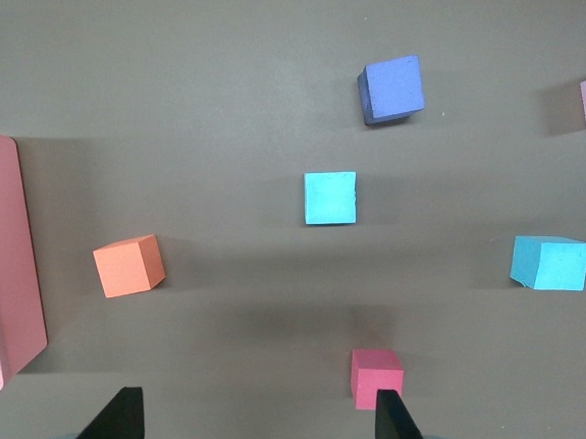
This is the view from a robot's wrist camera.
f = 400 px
Measured from the fingertips in the gripper frame, the blue block at (546, 262) lies 13 inches to the right, 1 inch up and 12 inches forward.
